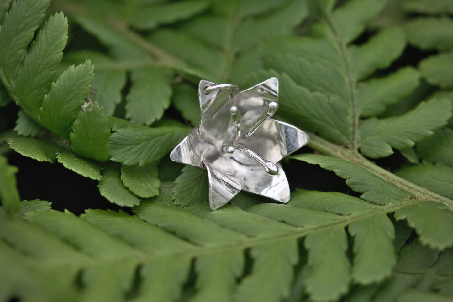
<question>the depth at the silver flower pendant located at (240, 141)?
(A) 24 millimetres
(B) 246 millimetres
(C) 52 millimetres
(D) 113 millimetres</question>
<answer>(D) 113 millimetres</answer>
<question>Could you estimate how far pixel (325, 140) is from the camera?
(A) 209 millimetres
(B) 122 millimetres</question>
<answer>(B) 122 millimetres</answer>
<question>Does the gap between the lens and pixel (375, 59) exceed 300 millimetres?
(A) No
(B) Yes</question>
<answer>(A) No</answer>
<question>the depth at pixel (254, 65)?
(A) 76 millimetres
(B) 129 millimetres</question>
<answer>(B) 129 millimetres</answer>
<question>Report the depth value at pixel (353, 131).
(A) 278 millimetres
(B) 182 millimetres
(C) 78 millimetres
(D) 120 millimetres</question>
<answer>(D) 120 millimetres</answer>
